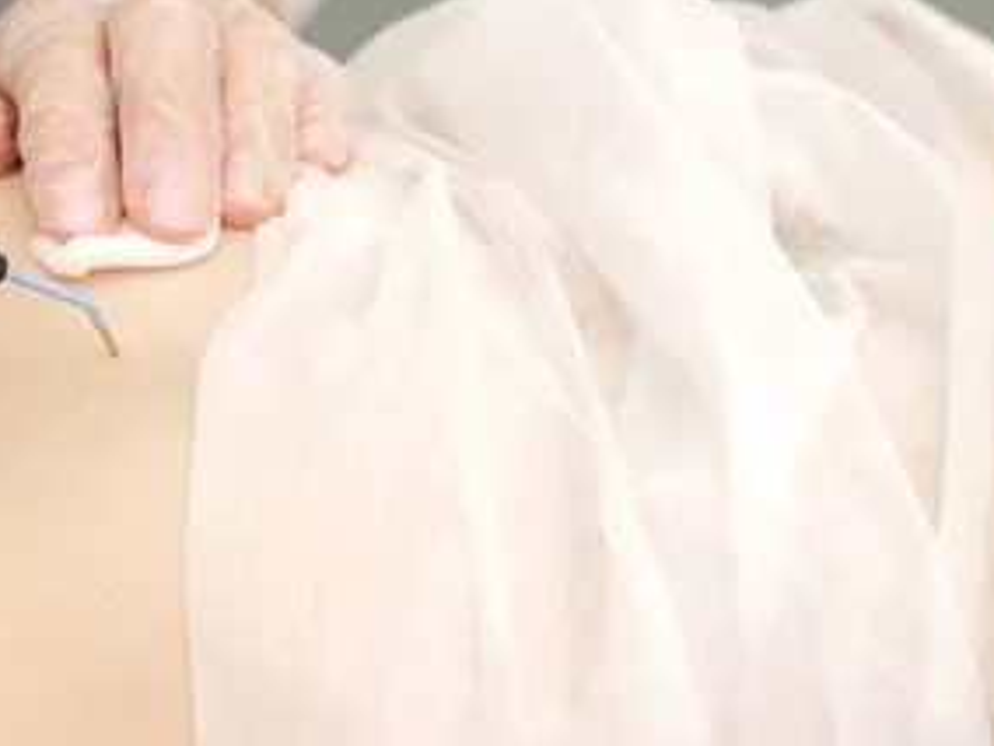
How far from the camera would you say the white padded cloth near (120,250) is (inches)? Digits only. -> 27.2
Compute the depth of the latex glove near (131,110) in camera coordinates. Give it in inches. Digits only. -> 29.0
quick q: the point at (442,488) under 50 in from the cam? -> Yep
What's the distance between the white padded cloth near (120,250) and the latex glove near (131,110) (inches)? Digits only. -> 2.2
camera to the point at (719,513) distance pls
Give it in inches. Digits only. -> 24.1
